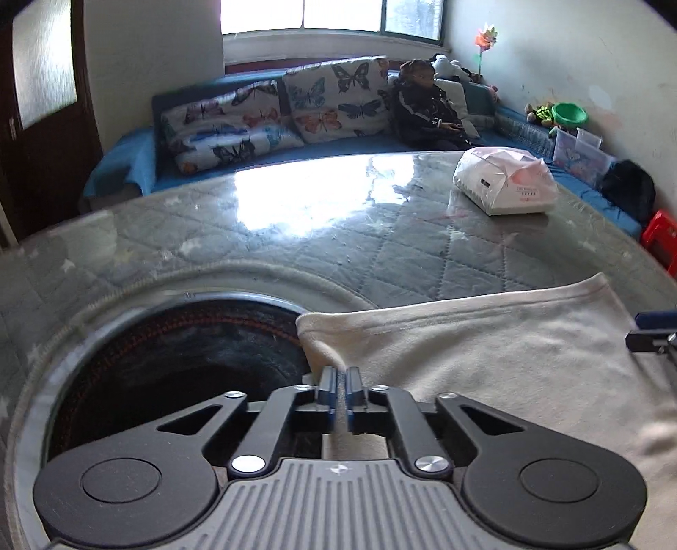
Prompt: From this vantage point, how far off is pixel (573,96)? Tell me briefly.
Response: It's 137.9 cm away.

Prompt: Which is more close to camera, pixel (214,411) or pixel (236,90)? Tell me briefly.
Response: Pixel (214,411) is the nearer one.

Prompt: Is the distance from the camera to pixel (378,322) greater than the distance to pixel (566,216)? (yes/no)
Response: No

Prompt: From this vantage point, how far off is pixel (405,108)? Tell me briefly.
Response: 146.3 cm or so.

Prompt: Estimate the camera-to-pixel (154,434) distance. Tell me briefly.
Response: Approximately 6.5 cm.

